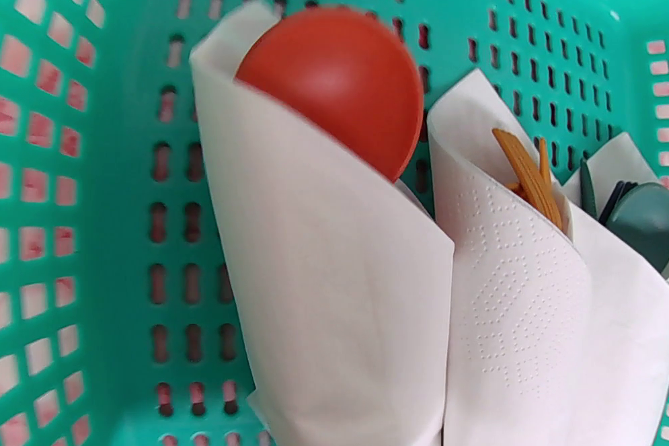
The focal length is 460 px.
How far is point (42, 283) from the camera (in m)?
0.072
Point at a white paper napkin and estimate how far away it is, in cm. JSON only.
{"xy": [340, 270], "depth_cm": 8.1}
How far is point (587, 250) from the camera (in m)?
0.133
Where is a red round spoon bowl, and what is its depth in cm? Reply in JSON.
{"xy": [331, 62], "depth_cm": 8.4}
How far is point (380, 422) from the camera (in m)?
0.087
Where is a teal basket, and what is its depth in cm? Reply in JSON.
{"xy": [104, 424], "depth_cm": 9.5}
